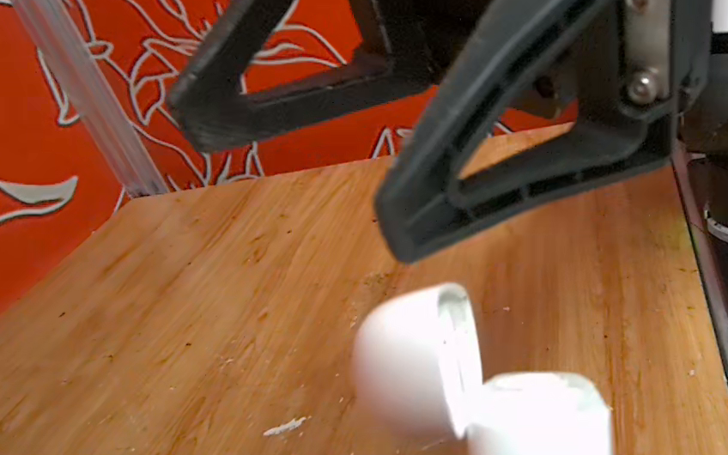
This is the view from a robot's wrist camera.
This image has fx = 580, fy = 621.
[INFO] the charging case seen at column 531, row 434 depth (from camera): 7.2 centimeters
[INFO] point column 172, row 185 depth (from camera): 97.4 centimeters
[INFO] point column 115, row 445 depth (from camera): 49.8 centimeters
[INFO] point column 193, row 364 depth (from camera): 53.9 centimeters
[INFO] point column 412, row 178 depth (from camera): 9.7 centimeters
[INFO] point column 434, row 358 depth (from camera): 8.6 centimeters
[INFO] camera range to point column 441, row 181: 10.3 centimeters
